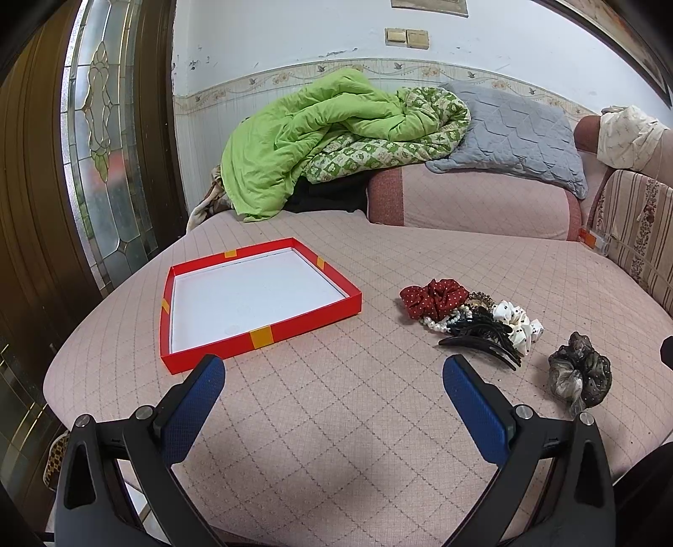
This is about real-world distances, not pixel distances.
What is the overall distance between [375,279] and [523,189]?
63.6cm

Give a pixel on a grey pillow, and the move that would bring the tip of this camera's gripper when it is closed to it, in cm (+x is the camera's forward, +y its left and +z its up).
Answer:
(512, 131), offset (46.6, -59.4, 53.3)

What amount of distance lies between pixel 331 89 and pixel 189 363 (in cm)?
85.1

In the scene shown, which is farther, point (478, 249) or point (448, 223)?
point (448, 223)

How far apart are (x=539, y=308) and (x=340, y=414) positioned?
375 mm

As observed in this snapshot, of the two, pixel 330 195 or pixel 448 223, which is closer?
pixel 448 223

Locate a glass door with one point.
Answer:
(105,147)

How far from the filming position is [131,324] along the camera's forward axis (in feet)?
1.066

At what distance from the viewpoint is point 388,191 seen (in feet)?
2.333

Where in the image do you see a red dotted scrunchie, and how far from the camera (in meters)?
(435,297), 0.333 meters

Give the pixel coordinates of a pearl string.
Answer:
(441, 322)

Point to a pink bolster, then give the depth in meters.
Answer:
(471, 202), 0.664 meters

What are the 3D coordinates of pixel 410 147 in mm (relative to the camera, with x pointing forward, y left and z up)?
(665, -224, 394)

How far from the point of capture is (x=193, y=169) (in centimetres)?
103.4

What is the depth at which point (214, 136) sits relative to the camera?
0.965 m

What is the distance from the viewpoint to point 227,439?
19.0 centimetres

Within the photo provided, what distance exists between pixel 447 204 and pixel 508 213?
211mm

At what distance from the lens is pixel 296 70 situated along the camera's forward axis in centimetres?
77.8

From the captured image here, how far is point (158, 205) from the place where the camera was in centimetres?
89.5

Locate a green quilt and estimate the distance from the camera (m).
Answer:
(319, 138), 0.732 m

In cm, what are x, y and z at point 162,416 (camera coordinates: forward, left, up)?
(6.0, 5.5, -4.3)

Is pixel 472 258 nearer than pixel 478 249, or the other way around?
pixel 472 258

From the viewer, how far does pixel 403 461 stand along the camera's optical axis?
6.78 inches
